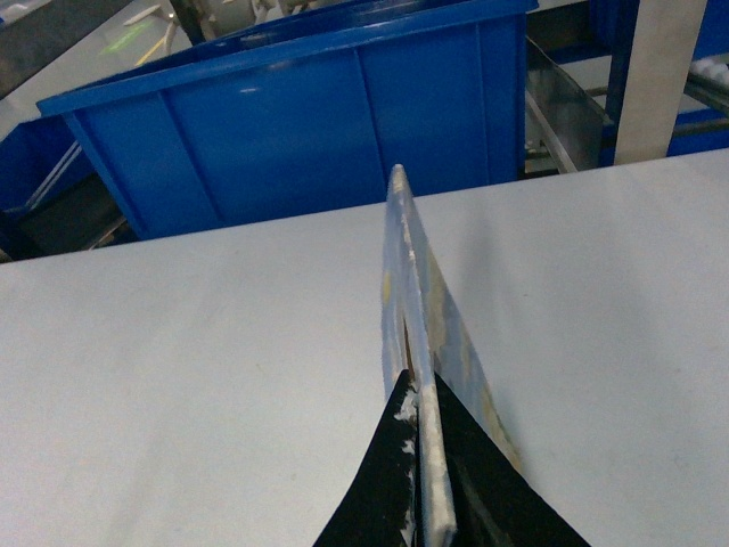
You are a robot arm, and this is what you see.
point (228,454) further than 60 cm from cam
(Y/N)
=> N
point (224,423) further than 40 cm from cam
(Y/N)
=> N
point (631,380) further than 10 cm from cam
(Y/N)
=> Y
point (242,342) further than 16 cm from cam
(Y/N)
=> Y
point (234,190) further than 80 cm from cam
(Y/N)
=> N
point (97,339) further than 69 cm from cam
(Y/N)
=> N
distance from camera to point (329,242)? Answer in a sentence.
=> It's about 37.5 cm away.
